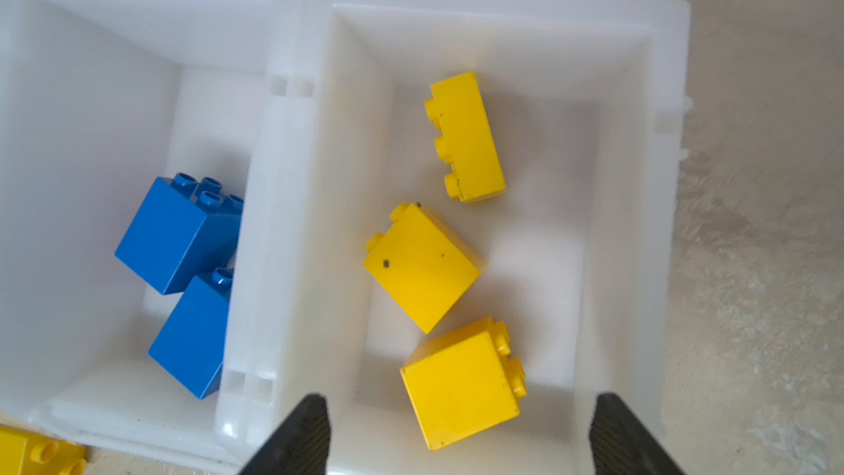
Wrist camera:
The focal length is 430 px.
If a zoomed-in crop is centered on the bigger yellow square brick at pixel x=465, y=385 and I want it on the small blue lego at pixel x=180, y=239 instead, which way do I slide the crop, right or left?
left
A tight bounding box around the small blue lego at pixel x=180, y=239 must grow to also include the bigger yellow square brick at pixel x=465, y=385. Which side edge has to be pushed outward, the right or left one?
right
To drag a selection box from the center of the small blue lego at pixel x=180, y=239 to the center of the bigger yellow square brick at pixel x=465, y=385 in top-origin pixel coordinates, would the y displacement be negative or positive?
positive
